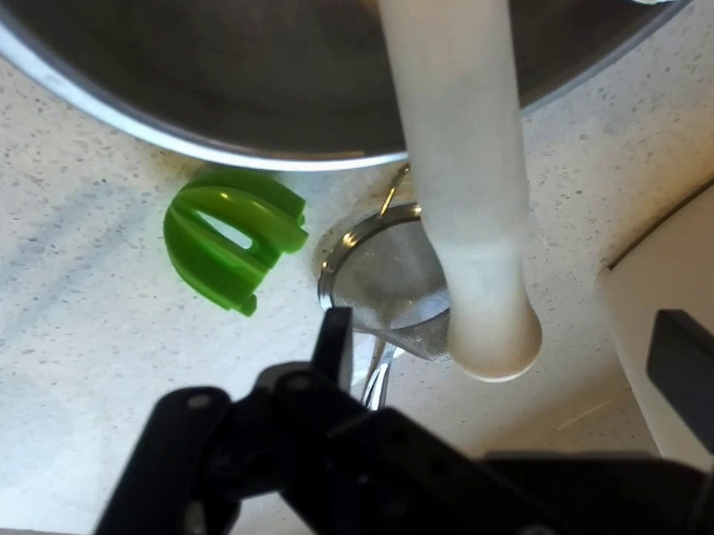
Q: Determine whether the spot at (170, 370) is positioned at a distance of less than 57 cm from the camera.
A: Yes.
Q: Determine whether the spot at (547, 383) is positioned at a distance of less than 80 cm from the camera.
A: Yes.
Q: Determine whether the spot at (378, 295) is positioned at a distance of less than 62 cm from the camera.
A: Yes.
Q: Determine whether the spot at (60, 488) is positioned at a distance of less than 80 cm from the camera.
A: Yes.
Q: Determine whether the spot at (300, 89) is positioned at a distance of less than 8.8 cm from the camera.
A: No.
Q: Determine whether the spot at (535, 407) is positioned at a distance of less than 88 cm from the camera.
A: Yes.
